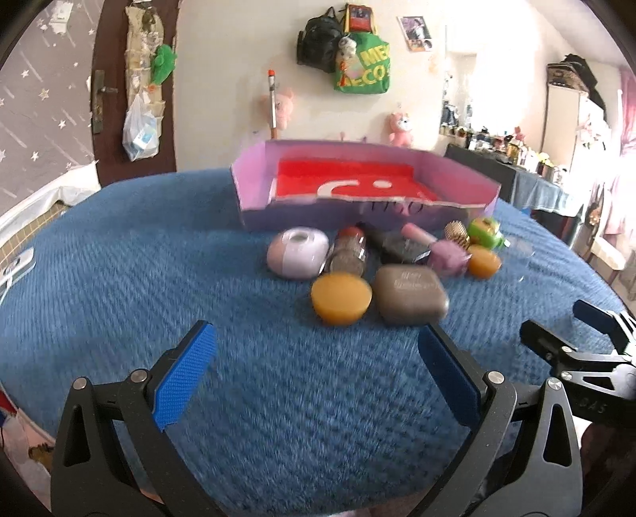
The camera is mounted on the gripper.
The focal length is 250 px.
How far from the camera would you say the point at (458,368) is?
=> 6.8cm.
Is the point at (127,343) more distant from the camera than 20cm?
=> No.
Work out which of the point at (351,393) and the point at (272,117) is closer to the camera.
=> The point at (351,393).
Find the depth of the point at (321,150).
=> 40.6cm.
Please tell me the depth of the point at (211,212) as seen from the camera.
=> 28.3cm.
Less than 300cm from the camera: is that where the point at (408,79) is?
=> Yes.
Q: distance between the point at (272,117) and the point at (408,79)?
=> 90.9cm.
